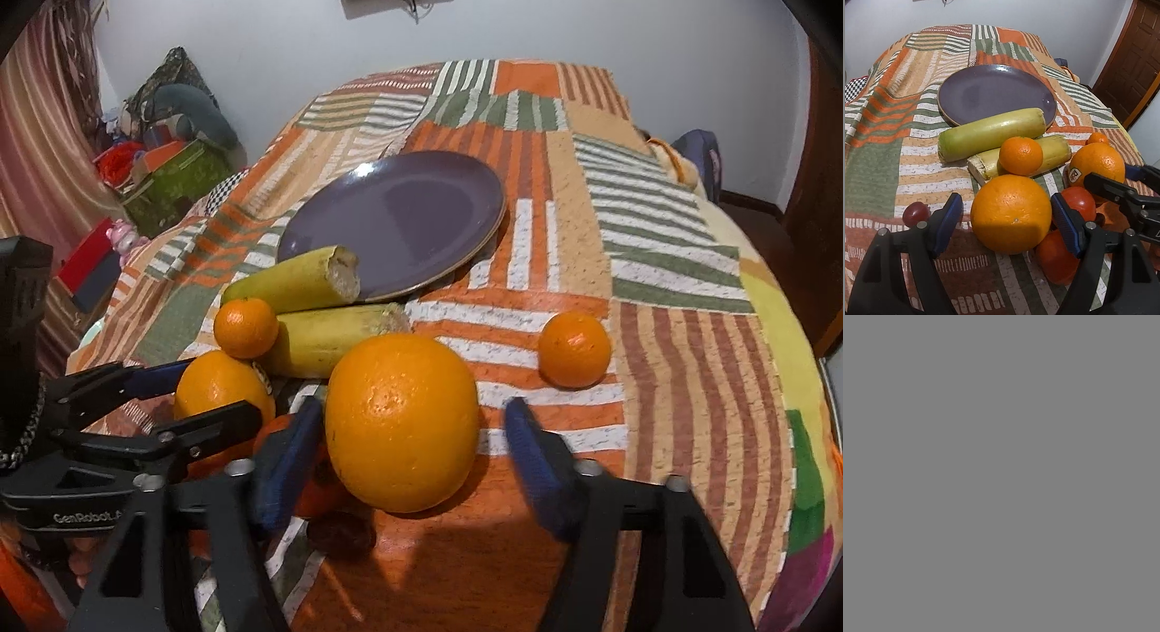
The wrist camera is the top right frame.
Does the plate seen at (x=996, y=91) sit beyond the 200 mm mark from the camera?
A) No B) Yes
B
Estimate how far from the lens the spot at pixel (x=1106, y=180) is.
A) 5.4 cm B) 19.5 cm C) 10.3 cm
C
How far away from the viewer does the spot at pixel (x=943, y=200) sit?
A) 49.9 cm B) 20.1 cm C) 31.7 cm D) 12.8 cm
D
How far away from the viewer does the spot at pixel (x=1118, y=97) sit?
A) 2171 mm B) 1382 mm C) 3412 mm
B
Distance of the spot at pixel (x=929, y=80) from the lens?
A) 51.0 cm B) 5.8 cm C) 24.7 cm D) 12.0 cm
C
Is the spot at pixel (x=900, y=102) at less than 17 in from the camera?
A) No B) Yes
B
